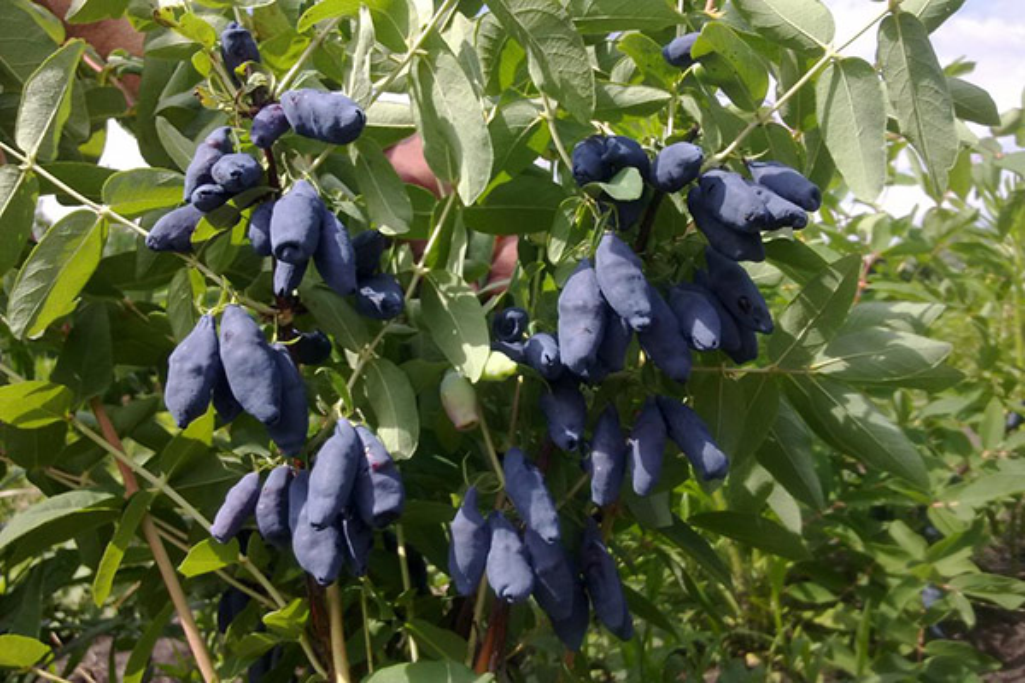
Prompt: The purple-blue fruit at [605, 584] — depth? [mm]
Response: 377

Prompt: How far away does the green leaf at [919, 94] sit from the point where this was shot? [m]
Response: 0.356

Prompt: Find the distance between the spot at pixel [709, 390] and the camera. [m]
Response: 0.395

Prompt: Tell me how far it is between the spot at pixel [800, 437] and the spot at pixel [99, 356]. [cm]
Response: 18.6

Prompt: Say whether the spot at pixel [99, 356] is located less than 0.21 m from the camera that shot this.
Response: No

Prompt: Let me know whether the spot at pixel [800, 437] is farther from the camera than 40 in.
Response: No

